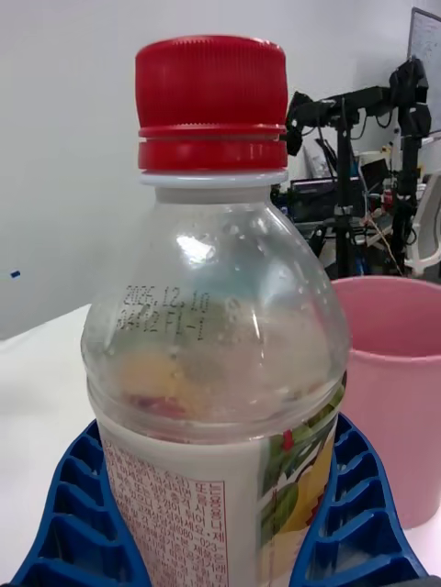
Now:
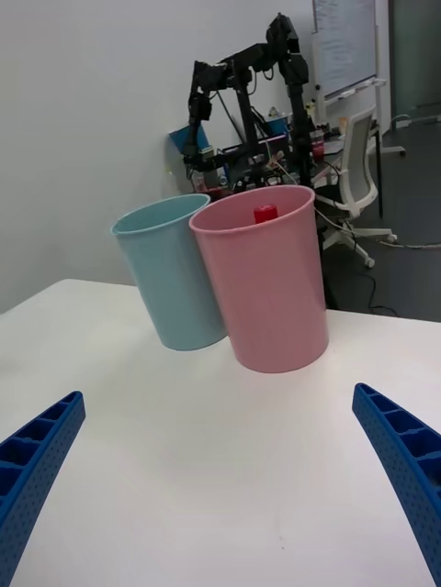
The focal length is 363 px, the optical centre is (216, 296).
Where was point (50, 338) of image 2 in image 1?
[80, 378]
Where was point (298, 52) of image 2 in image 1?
[424, 102]
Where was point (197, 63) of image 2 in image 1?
[297, 94]
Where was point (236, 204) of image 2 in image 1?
[351, 291]
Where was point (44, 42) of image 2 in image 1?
[134, 47]
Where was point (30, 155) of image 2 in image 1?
[96, 156]
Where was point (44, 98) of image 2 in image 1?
[122, 101]
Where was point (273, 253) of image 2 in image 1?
[420, 395]
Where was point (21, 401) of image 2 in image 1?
[34, 464]
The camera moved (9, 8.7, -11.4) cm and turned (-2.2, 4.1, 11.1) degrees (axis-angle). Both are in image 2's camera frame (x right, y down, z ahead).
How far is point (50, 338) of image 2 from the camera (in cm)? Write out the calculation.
Same point in image 1: (80, 378)
Lens distortion: small
With the camera's turn undone = (80, 378) rotated by (2.2, -4.1, -11.1) degrees = (69, 393)
Shift in y = 393 - 338 = 55 px
Pixels from centre = 393 - 296 = 97 px
Depth = (focal length × move down - pixels from centre × move ahead) / shift = (363 × 8.7 - 97 × (-11.4)) / 55 = (3158.1 - (-1105.8)) / 55 = 4263.9 / 55 = 77.5 cm
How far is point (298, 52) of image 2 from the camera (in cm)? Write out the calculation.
Same point in image 1: (424, 102)
Lens distortion: too large to triangulate
Depth ≈ 85.1 cm
